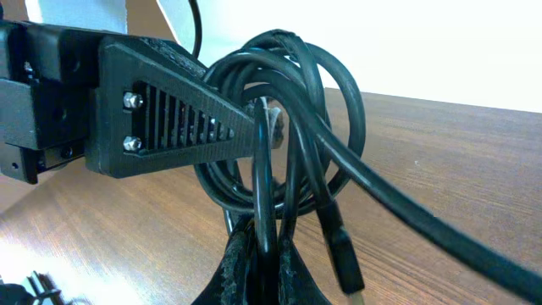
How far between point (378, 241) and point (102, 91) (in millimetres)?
419

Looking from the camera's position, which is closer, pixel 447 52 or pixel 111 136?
pixel 111 136

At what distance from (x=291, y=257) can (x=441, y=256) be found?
40.1 cm

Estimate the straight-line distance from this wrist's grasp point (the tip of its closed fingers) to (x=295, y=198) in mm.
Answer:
22

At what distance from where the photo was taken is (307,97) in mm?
103

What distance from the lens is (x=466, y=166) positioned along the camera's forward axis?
470 mm

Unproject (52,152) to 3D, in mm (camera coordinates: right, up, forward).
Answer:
(-96, 0, 120)

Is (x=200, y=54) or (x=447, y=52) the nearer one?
(x=447, y=52)

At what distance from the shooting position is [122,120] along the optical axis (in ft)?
0.404

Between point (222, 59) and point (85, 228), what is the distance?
0.670 meters

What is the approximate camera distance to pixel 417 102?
621mm

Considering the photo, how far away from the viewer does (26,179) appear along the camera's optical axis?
0.371 ft

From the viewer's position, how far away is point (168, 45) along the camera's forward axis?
0.143 m

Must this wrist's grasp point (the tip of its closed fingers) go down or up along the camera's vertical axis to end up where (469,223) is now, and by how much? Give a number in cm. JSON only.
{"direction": "down", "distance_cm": 7.1}

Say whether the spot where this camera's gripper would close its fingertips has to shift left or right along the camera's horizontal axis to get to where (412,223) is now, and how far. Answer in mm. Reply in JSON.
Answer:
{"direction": "right", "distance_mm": 38}

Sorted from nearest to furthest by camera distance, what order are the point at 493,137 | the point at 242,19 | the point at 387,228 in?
the point at 387,228 < the point at 493,137 < the point at 242,19

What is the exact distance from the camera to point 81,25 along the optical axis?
137 mm

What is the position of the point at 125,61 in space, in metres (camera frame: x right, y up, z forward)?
(-0.060, 0.037, 0.114)

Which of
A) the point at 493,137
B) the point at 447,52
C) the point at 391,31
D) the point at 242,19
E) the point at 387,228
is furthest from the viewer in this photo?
the point at 242,19

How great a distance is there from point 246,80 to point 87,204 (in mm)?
731

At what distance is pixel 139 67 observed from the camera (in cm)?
11.6

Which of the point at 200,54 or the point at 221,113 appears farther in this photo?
the point at 200,54

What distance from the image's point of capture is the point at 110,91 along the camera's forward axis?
0.117m

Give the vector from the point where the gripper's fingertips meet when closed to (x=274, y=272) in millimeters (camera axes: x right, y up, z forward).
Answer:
(2, 0, -15)

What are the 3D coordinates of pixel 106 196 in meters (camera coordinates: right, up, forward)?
(-0.407, -0.113, 0.684)

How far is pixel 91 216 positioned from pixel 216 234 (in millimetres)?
351

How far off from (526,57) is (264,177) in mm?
601
